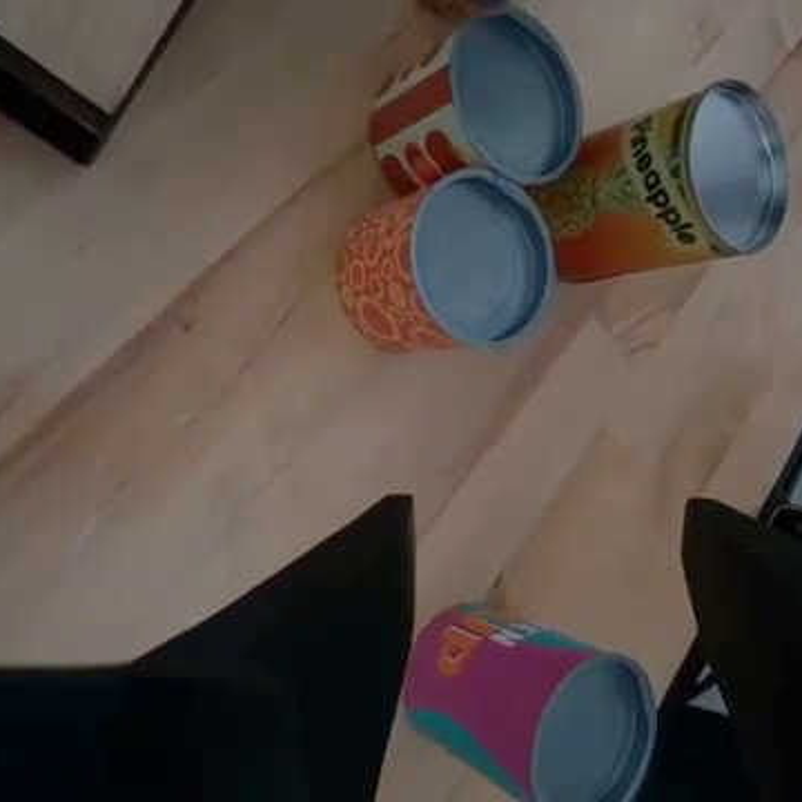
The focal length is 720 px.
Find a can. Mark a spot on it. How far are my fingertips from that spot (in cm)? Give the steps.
Where the fingertips would meet: pixel (559, 533), depth ≈ 11.0 cm
Can: pixel (669, 199), depth ≈ 27.6 cm
Forward = object depth - fingertip depth = 27.6 - 11.0 = 16.6 cm
Right of the fingertips ≈ 5.8 cm
Down from the fingertips ≈ -9.9 cm
Straight-line distance = √(forward² + right² + down²) = √(16.6² + 5.8² + (-9.9)²) = 20.2 cm
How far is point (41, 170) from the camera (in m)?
0.222
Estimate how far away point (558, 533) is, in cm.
36.2
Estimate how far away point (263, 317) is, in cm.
26.7
